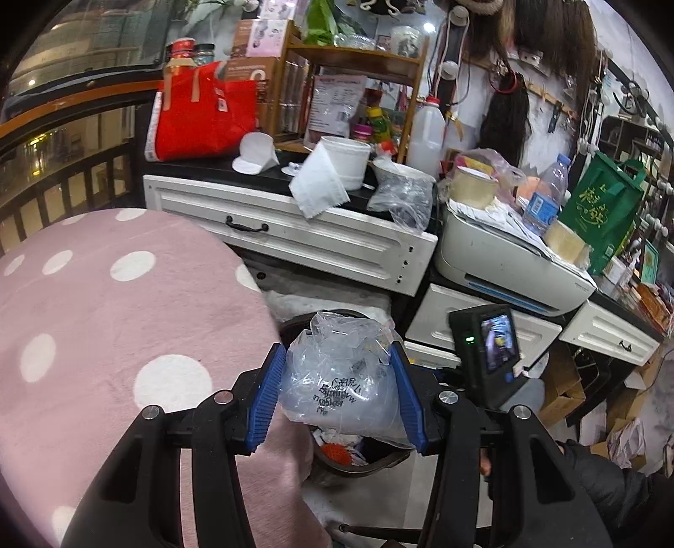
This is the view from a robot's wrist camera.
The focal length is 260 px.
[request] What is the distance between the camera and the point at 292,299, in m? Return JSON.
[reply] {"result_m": 0.645}
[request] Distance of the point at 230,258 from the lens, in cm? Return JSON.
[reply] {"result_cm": 31.1}
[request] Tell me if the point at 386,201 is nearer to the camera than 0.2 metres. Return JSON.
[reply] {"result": false}
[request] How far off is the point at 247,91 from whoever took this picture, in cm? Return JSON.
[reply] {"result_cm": 52.5}
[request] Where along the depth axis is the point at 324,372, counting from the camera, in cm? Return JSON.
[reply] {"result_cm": 11.3}
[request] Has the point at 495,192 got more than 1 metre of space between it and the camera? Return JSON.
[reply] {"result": false}
